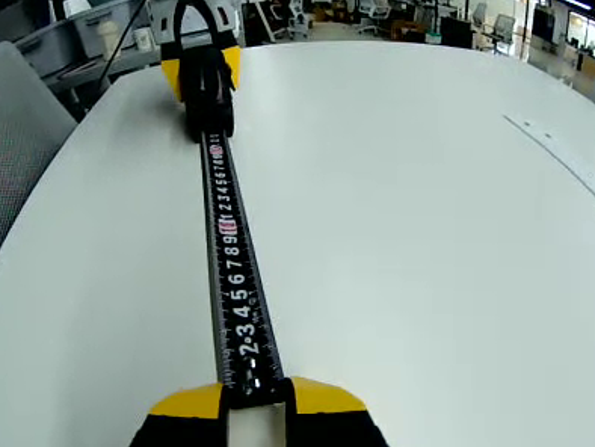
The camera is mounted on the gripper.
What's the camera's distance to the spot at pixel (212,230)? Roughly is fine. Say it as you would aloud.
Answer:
nineteen centimetres
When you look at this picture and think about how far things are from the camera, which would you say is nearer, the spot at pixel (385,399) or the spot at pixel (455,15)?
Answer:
the spot at pixel (385,399)
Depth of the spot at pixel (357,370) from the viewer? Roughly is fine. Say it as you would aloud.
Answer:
thirteen centimetres
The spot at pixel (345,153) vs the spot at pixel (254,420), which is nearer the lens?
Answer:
the spot at pixel (254,420)
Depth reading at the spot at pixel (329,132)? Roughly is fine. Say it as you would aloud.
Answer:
twenty-nine centimetres
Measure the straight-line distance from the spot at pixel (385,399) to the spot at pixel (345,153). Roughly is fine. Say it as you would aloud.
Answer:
twenty centimetres
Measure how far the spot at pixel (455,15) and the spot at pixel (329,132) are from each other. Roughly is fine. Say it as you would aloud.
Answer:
five hundred sixty-two centimetres
